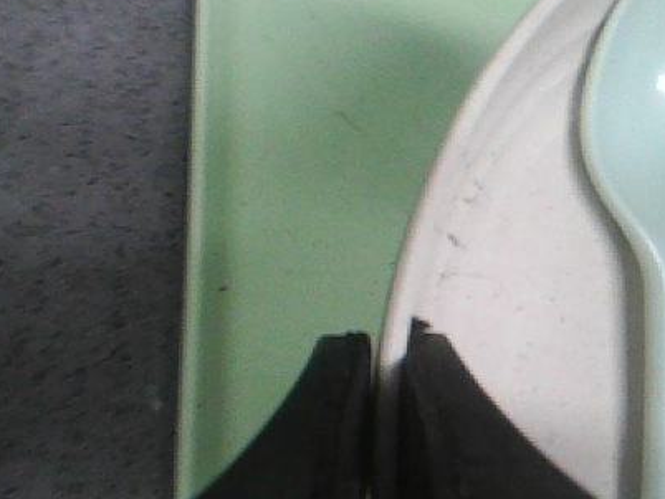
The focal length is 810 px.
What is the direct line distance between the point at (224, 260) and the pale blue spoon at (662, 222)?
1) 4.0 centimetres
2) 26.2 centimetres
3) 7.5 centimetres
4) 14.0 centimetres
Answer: 4)
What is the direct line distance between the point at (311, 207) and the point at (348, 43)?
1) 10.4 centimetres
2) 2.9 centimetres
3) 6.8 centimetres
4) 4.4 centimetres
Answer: 3)
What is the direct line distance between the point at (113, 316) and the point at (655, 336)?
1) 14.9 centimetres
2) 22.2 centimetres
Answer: 1)
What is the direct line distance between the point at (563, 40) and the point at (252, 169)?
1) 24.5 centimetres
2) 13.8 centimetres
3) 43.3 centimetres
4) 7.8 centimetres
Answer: 2)
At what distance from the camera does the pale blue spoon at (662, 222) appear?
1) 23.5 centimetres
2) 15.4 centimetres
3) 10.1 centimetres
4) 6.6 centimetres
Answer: 2)
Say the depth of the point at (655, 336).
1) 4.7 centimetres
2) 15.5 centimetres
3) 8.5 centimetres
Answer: 2)
